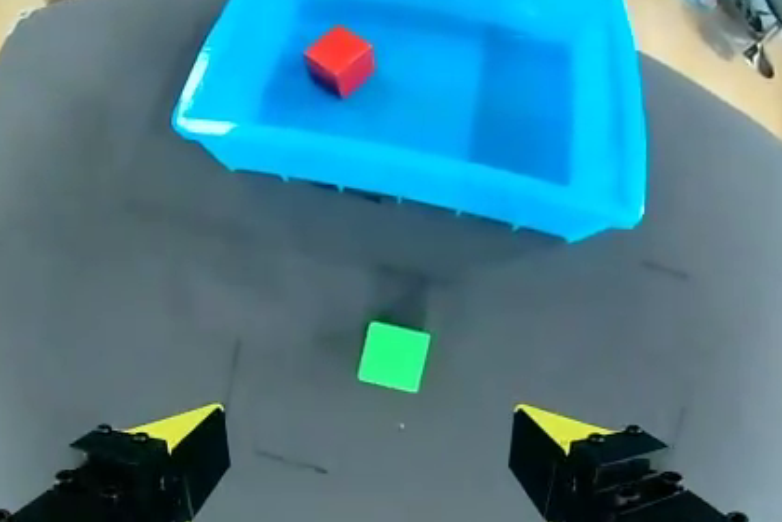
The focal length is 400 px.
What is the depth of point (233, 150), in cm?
18.2
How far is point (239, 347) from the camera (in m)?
0.216
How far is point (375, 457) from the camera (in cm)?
20.7
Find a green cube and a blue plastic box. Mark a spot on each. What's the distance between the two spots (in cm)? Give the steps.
Green cube: pixel (393, 353), depth: about 18.7 cm
Blue plastic box: pixel (498, 110), depth: about 22.8 cm
Gap in the image plane: about 15.7 cm
Depth gap = 22.8 - 18.7 = 4.1 cm
Straight-line distance = sqrt(gap in the image plane^2 + depth gap^2) = sqrt(15.7^2 + 4.1^2) = 16.2 cm
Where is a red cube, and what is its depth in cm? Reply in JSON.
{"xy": [339, 60], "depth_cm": 20.2}
